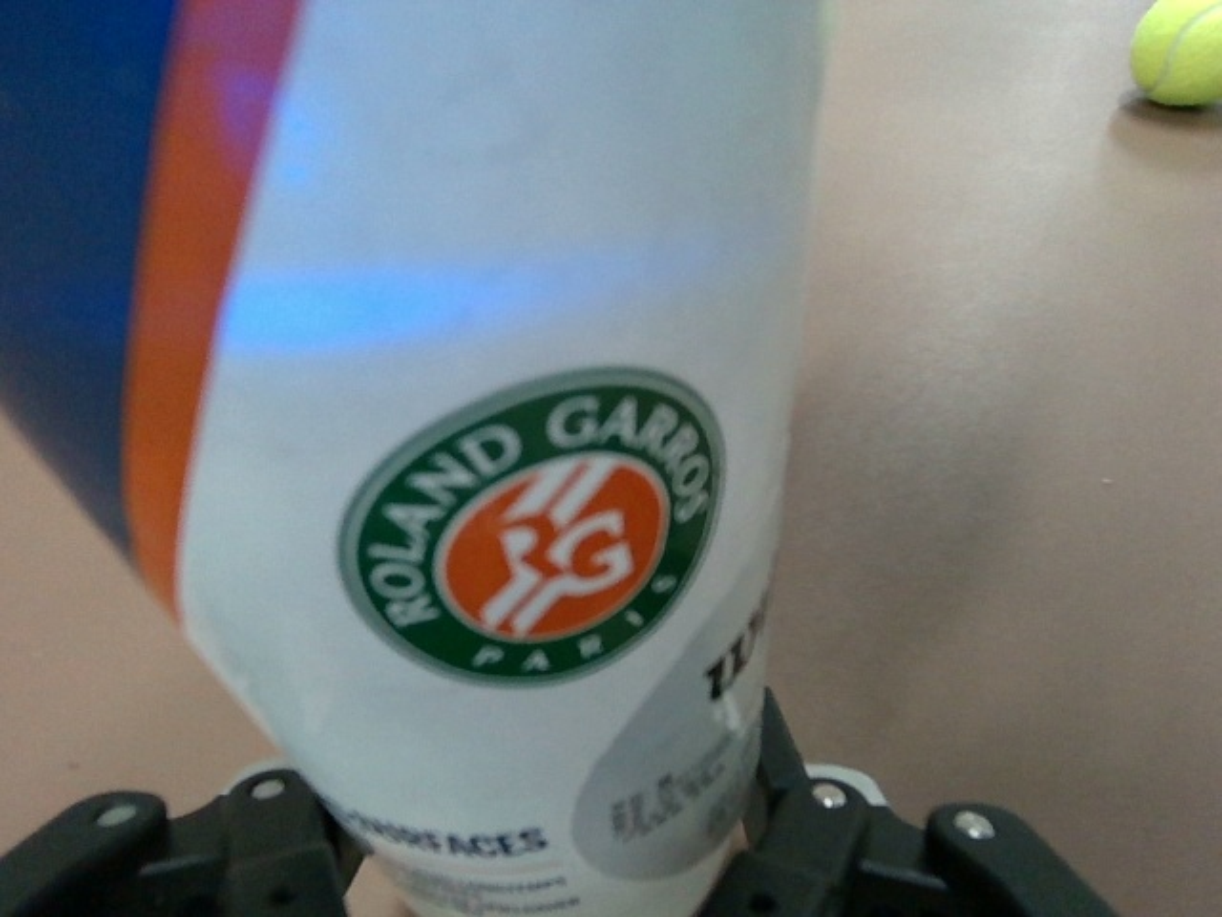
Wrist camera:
[request] Find the depth of the tennis ball. Roughly is fine. Say it as you would aloud.
[reply] thirty-nine centimetres
[request] From where this photo was taken, how far away is the round green-orange logo? Roughly is fine. Say it as you would aloud.
[reply] six centimetres
[request] For a 6.6 centimetres opening, is the round green-orange logo narrow enough?
[reply] yes
